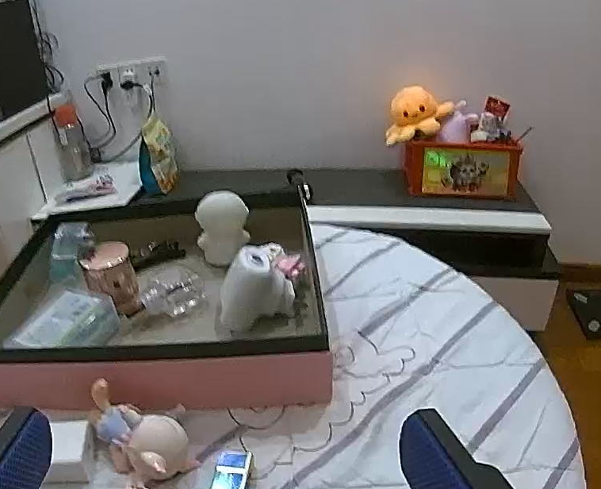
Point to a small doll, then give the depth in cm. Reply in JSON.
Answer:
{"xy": [145, 439], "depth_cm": 26.0}

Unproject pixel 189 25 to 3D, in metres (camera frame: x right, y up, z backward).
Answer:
(-0.316, 0.673, -1.365)

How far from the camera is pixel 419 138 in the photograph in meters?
1.295

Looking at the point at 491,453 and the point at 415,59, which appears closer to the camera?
the point at 491,453

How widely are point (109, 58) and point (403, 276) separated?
135.8cm

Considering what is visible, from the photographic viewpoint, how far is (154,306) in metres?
0.398

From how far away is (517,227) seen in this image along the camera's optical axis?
3.882 feet

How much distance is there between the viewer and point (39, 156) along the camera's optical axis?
1.330 meters

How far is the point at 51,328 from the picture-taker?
344mm

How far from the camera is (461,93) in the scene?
140.0 cm

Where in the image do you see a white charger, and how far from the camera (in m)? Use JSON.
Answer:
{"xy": [67, 452], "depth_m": 0.259}

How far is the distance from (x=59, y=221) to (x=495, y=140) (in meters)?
1.182

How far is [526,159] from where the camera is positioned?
1.474m

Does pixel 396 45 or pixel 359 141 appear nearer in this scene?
pixel 396 45

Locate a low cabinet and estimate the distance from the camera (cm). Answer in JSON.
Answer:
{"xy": [430, 209], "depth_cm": 127.2}

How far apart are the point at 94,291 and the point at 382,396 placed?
0.841 feet

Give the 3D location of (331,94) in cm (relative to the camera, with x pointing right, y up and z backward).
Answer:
(10.4, 45.5, -144.3)

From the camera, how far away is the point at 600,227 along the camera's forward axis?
5.055ft

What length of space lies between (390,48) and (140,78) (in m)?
0.777

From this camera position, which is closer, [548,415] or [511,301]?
[548,415]
